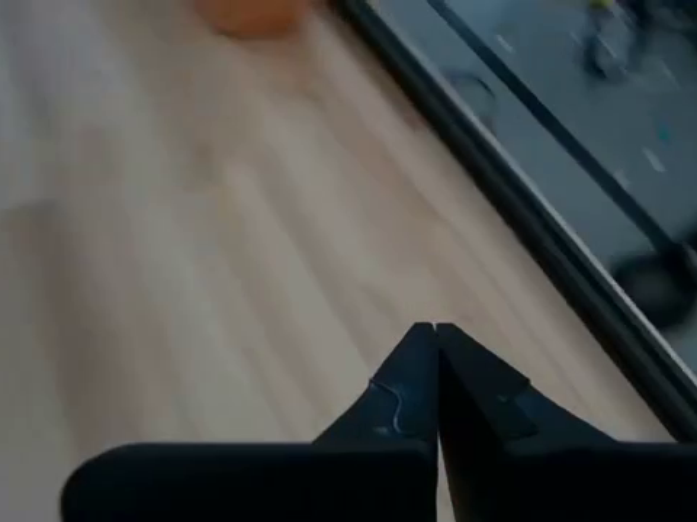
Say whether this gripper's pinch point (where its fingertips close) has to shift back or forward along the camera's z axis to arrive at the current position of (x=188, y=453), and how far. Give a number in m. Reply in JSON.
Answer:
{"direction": "back", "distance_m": 0.072}

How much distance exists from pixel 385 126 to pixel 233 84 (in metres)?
0.118

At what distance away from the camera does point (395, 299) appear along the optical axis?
28.1 cm

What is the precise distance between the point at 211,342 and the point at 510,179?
21.4 centimetres

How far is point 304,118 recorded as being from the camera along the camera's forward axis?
13.72 inches

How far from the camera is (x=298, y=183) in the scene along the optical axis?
1.045 ft

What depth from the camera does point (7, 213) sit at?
0.293 meters

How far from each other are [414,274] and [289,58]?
0.689 ft

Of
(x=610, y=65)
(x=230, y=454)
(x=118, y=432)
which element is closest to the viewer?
(x=230, y=454)

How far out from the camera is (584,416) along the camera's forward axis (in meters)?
0.252

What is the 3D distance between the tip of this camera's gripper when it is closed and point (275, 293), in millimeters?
180

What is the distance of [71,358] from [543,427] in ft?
0.844

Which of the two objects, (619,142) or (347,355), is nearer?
(347,355)

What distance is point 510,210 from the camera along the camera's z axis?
1.012 ft

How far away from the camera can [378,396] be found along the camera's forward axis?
0.230ft

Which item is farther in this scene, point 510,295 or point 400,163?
point 400,163

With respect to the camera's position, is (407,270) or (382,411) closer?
(382,411)

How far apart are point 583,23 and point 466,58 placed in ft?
2.088

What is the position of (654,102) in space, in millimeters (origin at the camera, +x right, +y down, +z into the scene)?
(1146, -598, 1676)

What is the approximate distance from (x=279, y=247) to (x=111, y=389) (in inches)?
4.60

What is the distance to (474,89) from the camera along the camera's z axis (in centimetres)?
161.9

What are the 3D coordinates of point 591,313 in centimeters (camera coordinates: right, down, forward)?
(14.8, 3.2, 27.6)

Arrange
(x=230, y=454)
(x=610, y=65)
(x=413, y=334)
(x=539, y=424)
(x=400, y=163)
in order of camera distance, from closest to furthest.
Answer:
(x=230, y=454)
(x=539, y=424)
(x=413, y=334)
(x=400, y=163)
(x=610, y=65)

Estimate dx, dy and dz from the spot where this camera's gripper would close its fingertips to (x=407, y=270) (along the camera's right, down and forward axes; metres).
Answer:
(0.018, -0.013, 0.183)

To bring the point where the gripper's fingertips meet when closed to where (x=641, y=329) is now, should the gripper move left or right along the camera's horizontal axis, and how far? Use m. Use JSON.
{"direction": "right", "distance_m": 0.152}

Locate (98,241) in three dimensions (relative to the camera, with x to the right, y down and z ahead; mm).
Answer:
(-146, -11, 287)

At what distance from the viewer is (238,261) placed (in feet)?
0.940
